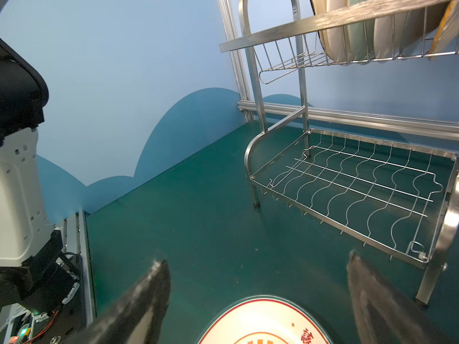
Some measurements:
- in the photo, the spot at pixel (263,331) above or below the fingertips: below
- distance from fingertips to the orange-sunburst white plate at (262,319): 24.7 cm
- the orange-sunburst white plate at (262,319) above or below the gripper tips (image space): below
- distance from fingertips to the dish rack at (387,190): 43.4 cm
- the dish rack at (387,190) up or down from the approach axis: down
